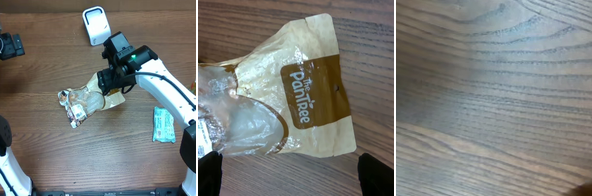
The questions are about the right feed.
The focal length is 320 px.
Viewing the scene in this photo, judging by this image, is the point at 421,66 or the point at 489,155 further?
the point at 489,155

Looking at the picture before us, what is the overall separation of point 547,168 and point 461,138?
8.6 cm

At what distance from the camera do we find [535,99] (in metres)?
0.285

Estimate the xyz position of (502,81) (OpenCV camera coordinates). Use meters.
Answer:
(0.006, -0.015, 0.275)

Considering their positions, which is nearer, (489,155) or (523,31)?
(523,31)

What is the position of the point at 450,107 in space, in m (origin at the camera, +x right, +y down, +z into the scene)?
(-0.038, 0.008, 0.273)

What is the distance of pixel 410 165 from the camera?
28.2cm

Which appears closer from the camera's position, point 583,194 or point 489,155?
point 489,155

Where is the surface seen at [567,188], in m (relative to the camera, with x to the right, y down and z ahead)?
(0.067, 0.084, 0.315)

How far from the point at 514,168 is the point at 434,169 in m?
0.074

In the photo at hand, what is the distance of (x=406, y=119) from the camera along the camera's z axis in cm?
27.0

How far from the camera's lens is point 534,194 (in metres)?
0.311

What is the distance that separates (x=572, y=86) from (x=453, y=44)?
0.366 feet

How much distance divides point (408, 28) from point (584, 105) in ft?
0.553

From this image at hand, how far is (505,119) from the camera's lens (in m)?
0.285

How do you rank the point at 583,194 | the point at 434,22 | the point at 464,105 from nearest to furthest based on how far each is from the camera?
the point at 434,22 < the point at 464,105 < the point at 583,194

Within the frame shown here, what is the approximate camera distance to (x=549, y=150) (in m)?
0.301

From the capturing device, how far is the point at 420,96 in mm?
266

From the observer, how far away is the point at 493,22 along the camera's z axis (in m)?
0.260

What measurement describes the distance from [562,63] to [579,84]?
0.026 meters

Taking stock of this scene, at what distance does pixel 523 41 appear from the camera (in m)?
0.268

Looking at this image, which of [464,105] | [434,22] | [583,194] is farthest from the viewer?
[583,194]

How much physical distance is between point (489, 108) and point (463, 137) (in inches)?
1.38
